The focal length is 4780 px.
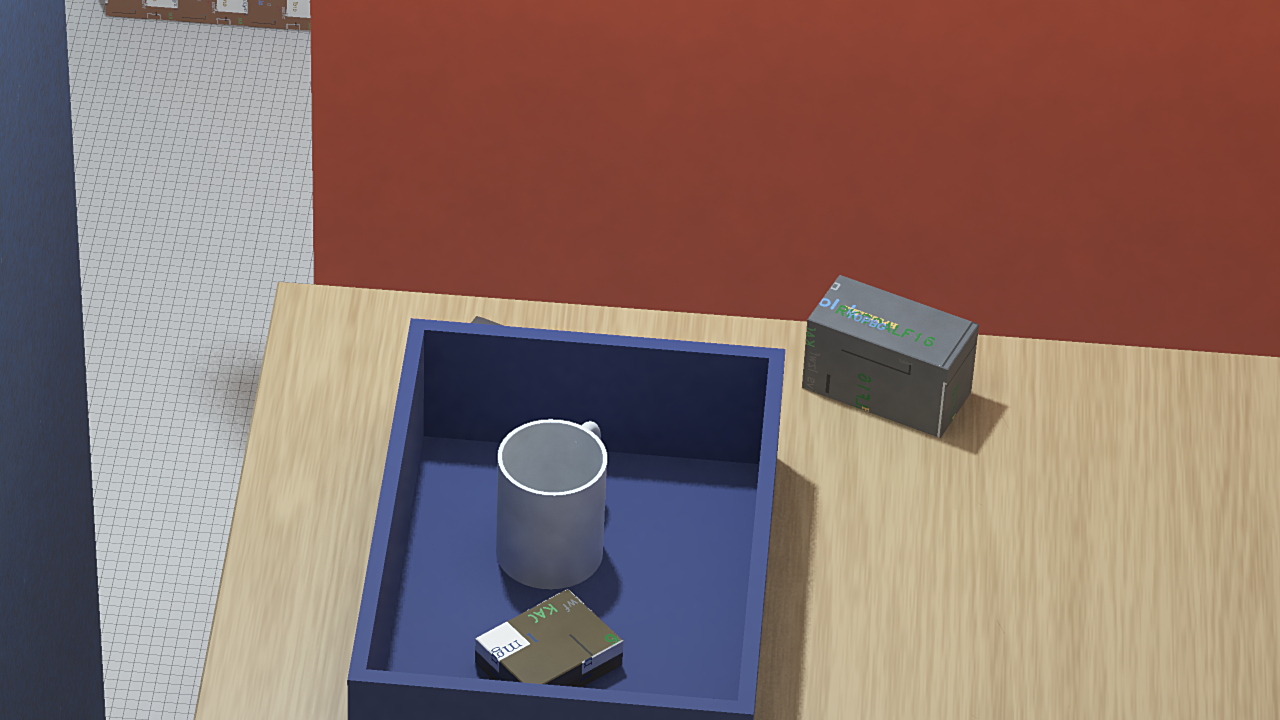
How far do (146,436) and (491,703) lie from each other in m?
1.357

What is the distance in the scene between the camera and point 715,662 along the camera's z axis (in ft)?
12.170

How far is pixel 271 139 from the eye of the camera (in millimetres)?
5161

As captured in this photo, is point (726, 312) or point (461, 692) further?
point (726, 312)

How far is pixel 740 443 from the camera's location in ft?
12.668

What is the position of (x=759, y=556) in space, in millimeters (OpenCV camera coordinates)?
(91, 149, 3631)

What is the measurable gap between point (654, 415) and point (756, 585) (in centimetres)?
28.1

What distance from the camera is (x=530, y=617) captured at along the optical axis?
369.8 centimetres

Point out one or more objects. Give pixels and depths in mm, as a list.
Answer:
- box [551, 645]: 3677 mm

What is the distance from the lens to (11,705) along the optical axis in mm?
3847

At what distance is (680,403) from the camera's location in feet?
12.588

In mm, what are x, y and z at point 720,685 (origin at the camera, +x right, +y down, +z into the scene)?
(62, 251, 3692)

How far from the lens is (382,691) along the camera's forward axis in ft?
11.568

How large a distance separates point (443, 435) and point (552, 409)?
9.6 centimetres

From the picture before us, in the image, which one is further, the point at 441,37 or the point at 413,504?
the point at 441,37

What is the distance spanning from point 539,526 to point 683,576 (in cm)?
13.5

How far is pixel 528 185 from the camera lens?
4.339m

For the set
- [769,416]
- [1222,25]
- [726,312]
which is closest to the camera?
[769,416]
